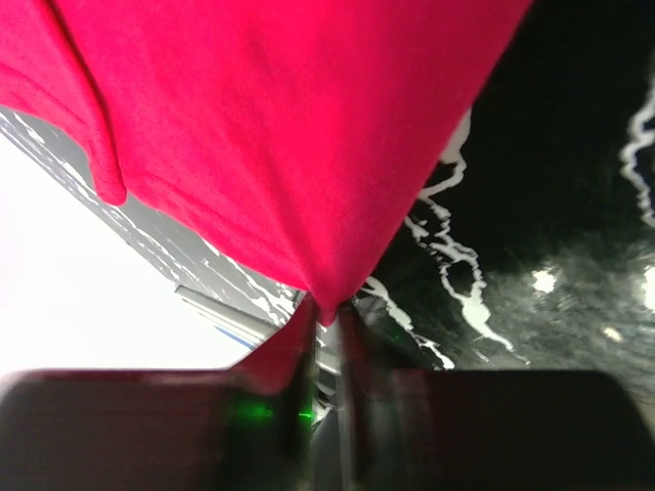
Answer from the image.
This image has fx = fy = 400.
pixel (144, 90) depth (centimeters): 10
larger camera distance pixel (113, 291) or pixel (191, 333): pixel (191, 333)
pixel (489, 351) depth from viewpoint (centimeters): 11
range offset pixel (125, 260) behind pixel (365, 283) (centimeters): 31
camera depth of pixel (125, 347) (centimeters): 46
